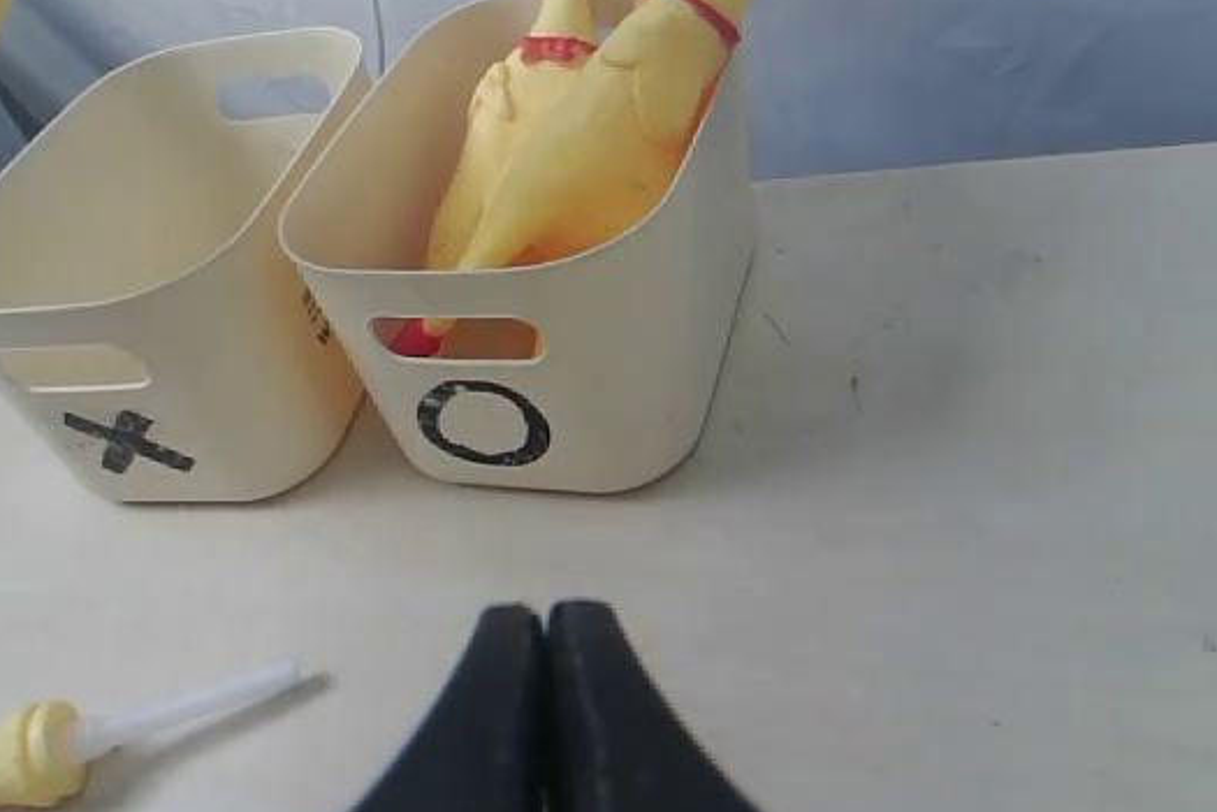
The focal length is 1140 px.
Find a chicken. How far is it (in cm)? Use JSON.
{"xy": [592, 168], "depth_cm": 47.4}
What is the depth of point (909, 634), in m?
0.440
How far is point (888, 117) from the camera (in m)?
0.770
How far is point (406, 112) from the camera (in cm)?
59.0
